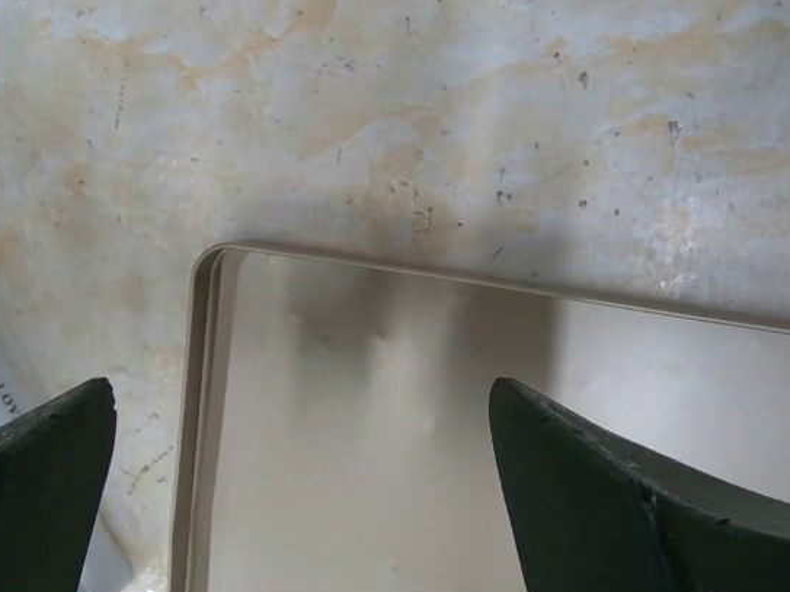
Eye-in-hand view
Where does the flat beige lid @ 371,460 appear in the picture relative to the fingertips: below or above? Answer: below
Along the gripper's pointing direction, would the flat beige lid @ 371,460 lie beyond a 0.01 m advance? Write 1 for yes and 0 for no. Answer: 1
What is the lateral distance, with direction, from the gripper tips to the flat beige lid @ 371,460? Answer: 23 mm to the right
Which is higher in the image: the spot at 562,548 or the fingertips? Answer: the fingertips
